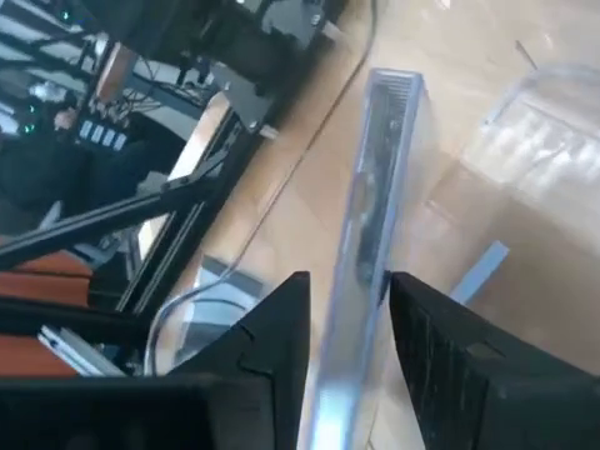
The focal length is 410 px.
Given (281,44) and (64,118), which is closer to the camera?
(281,44)

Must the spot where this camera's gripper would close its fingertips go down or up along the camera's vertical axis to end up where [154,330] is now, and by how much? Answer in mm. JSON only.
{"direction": "down", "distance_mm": 110}

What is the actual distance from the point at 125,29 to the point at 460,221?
0.932ft

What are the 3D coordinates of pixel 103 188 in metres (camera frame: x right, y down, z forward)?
(-0.864, -0.162, 1.816)

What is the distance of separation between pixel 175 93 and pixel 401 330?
1.75 m

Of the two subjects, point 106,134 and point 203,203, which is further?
point 106,134

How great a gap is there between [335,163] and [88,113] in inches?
66.51

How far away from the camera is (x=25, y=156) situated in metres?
1.69

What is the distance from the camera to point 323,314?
27.8cm

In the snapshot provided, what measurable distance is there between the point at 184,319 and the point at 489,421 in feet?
1.37

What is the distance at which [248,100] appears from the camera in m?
0.41

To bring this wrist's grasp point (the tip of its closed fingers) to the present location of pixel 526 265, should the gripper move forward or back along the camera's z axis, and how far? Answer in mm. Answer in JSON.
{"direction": "forward", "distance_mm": 71}

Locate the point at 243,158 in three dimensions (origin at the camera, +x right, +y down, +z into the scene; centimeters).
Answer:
(-5.8, -6.9, 42.1)

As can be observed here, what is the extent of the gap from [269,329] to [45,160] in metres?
1.97

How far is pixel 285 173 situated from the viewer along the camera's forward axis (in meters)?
0.37

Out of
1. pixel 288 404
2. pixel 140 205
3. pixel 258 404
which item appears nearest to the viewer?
pixel 258 404

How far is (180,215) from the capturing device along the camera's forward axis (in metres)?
0.48

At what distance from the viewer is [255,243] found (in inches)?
14.73

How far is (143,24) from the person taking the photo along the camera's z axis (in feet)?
1.03

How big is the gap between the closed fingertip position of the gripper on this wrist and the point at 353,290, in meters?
0.005

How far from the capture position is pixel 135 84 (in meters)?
1.64

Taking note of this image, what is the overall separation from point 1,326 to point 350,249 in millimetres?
463

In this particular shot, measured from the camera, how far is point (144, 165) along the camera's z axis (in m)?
1.83

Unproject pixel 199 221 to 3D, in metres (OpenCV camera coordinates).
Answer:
(-0.110, -0.003, 0.450)

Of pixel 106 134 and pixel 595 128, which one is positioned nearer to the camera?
pixel 595 128

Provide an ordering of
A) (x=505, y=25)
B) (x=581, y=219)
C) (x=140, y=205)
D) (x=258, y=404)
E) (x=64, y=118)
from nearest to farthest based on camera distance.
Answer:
1. (x=258, y=404)
2. (x=581, y=219)
3. (x=505, y=25)
4. (x=140, y=205)
5. (x=64, y=118)

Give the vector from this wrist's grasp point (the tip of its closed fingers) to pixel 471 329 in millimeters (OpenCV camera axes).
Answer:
(15, 0, -37)
